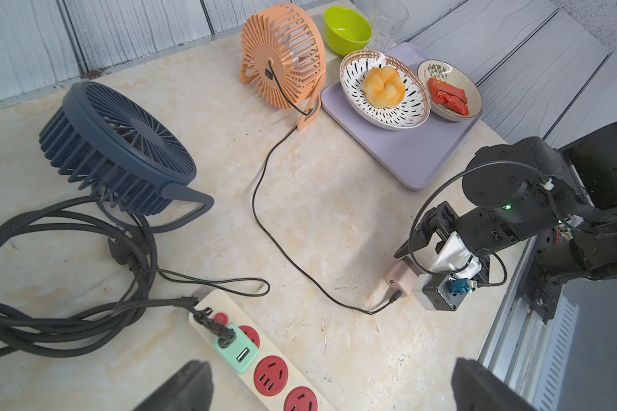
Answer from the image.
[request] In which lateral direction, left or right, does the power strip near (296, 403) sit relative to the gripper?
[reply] left
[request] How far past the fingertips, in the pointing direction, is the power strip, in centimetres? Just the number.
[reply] 10.2
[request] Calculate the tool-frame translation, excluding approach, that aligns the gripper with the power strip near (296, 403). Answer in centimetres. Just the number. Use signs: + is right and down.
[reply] -2.9, 20.2
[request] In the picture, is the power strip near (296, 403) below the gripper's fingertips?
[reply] yes
